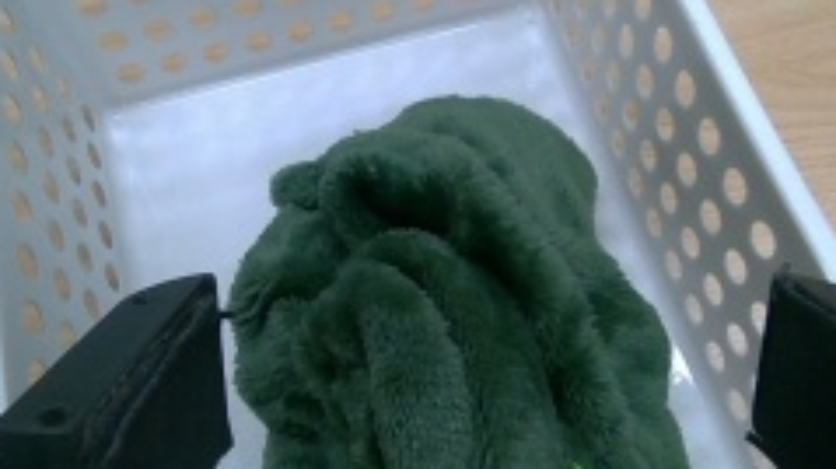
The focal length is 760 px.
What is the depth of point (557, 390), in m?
0.142
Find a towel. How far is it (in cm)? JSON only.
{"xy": [459, 383], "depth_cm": 12.3}
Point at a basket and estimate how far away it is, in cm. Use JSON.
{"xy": [701, 155], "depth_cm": 18.4}
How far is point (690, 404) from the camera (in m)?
0.212
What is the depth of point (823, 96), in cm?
25.3
